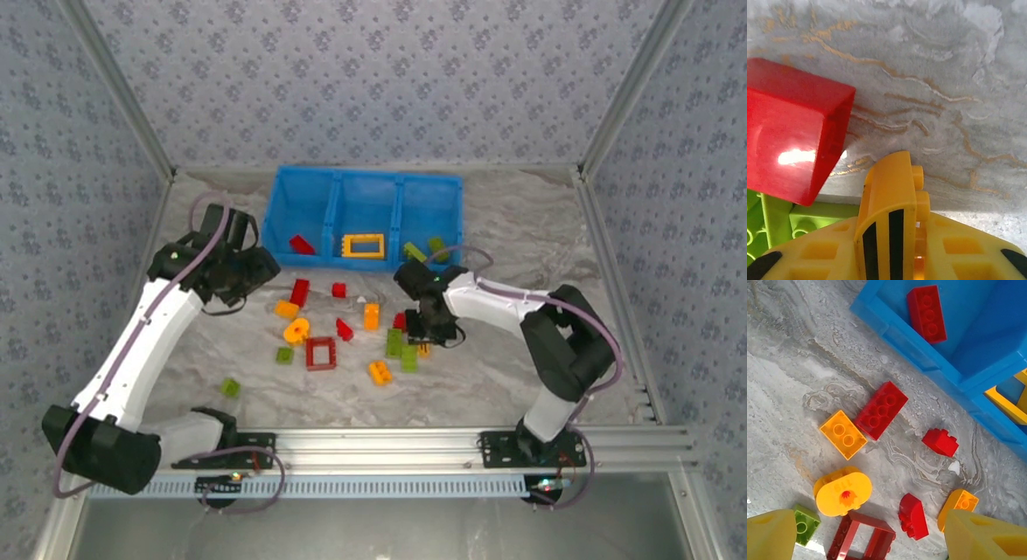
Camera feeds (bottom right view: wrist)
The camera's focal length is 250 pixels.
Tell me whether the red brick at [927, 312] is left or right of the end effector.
right
